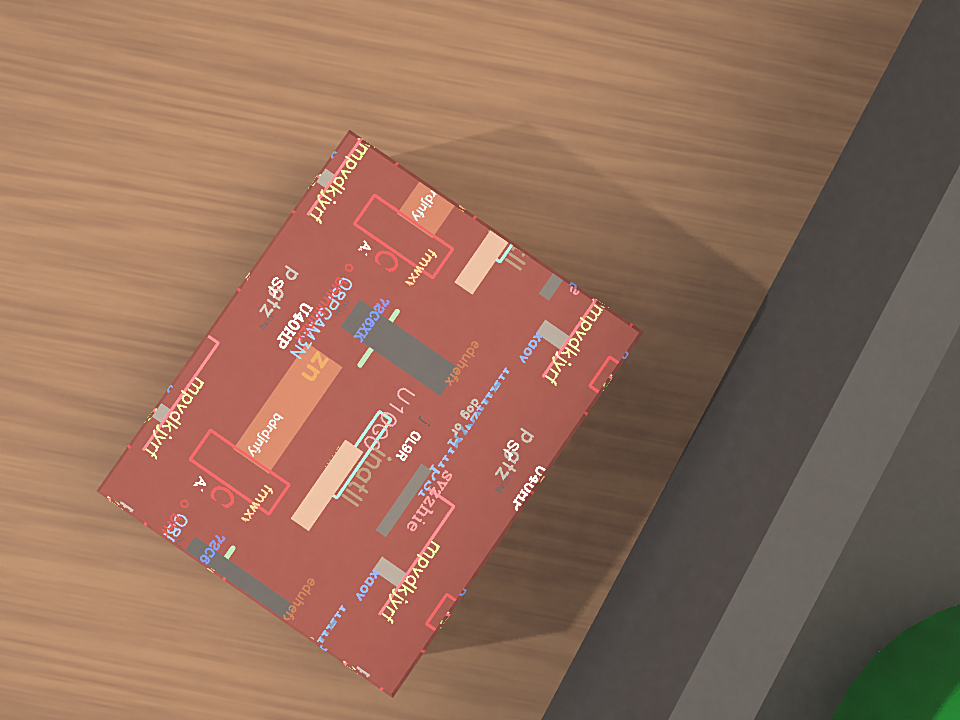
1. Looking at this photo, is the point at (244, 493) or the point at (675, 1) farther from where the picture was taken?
the point at (675, 1)
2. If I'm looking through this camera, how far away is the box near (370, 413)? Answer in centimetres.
18.8 centimetres
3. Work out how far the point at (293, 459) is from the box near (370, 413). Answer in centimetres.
1.8 centimetres
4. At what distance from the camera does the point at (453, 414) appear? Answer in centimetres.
18.8 centimetres
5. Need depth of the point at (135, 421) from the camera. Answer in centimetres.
21.7 centimetres
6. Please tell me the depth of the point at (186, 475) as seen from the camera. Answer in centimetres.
18.8 centimetres
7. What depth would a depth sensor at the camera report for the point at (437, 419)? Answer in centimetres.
18.8 centimetres
